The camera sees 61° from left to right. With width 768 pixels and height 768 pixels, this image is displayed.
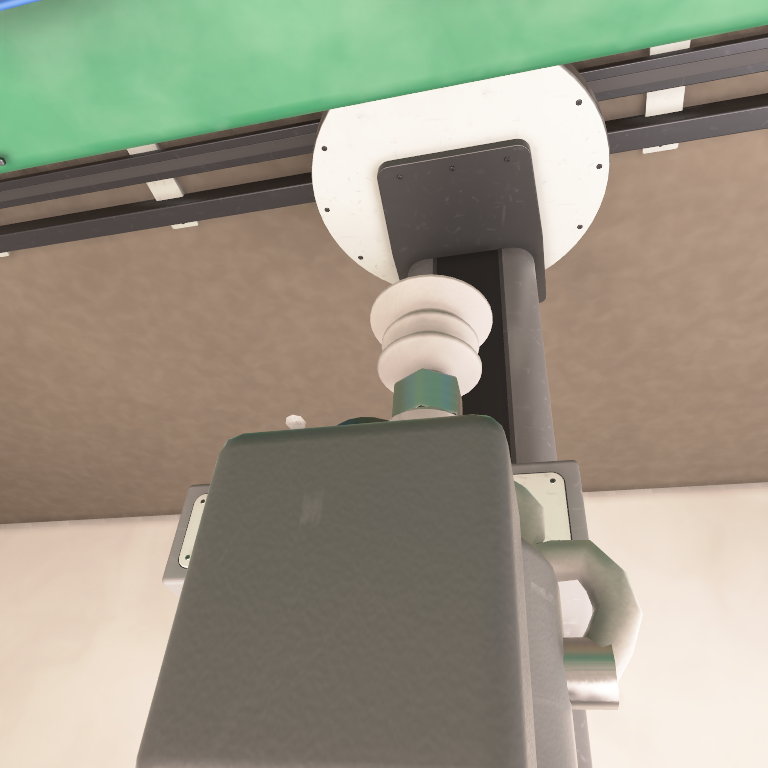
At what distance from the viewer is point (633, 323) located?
4.938 feet

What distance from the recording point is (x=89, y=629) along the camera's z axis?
2188 mm

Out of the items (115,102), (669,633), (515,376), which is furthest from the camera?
(669,633)

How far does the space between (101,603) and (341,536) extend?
8.181 feet

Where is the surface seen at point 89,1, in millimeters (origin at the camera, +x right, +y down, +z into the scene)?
(-135, -175, 300)

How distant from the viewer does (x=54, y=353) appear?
1733mm

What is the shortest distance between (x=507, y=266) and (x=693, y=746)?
134.4 cm

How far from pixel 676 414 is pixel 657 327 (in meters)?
0.356

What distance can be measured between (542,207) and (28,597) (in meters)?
2.254

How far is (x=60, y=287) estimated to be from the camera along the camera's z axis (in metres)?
1.542

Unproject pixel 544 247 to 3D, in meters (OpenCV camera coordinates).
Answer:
(0.256, -0.218, 1.046)

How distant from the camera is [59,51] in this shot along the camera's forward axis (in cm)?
31.9

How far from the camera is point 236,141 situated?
118.7cm

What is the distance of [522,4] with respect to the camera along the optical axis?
289 millimetres

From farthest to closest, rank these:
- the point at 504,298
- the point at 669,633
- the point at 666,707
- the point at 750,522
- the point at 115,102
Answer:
the point at 750,522 > the point at 669,633 > the point at 666,707 > the point at 504,298 > the point at 115,102

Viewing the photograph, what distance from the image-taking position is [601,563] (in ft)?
0.302

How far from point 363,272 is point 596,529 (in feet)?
3.701

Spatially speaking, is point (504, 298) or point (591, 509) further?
point (591, 509)

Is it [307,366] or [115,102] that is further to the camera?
[307,366]

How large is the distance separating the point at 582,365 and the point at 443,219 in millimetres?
774

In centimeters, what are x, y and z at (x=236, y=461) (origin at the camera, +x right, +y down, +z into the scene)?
(-1.6, 0.8, 7.0)

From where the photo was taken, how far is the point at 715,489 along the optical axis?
1997 mm

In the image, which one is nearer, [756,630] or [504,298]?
[504,298]
